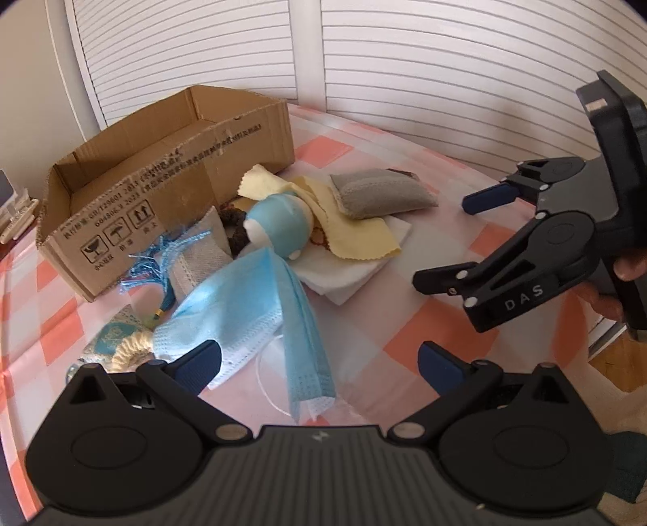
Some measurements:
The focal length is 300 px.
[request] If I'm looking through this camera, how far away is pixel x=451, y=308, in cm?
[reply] 18.6 centimeters.
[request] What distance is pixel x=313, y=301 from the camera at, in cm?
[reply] 19.8 centimeters.
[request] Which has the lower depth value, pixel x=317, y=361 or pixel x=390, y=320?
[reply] Pixel x=317, y=361.
